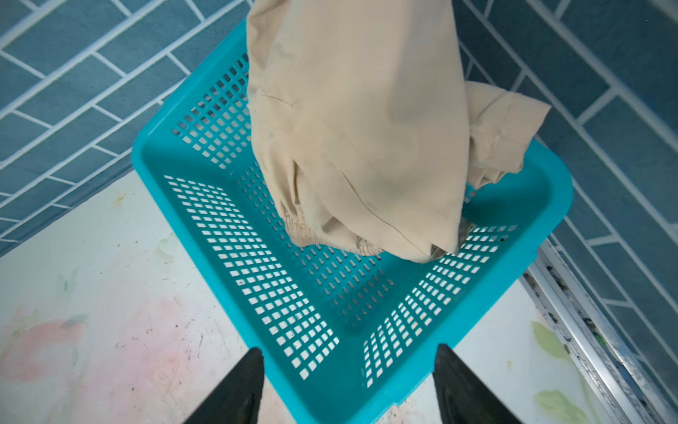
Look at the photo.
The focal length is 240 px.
Prompt: How big is the depth gap between the point at <560, 383> and the point at <265, 353>?
Response: 1.8 inches

Prompt: Am I right that the point at <191, 202> is closer to the camera than the point at <503, 257>, or not?
Response: no

Prompt: Estimate the camera's range to the point at <207, 165>.
Response: 12.5 inches

Prompt: Could you estimate how far the point at <212, 76> is from the camera?
Response: 10.2 inches

Prompt: distance from camera to the point at <287, 63>?
Response: 6.9 inches

Prompt: Using depth, how far is the point at <191, 202> from the point at <265, 353>?
Response: 6.8 inches

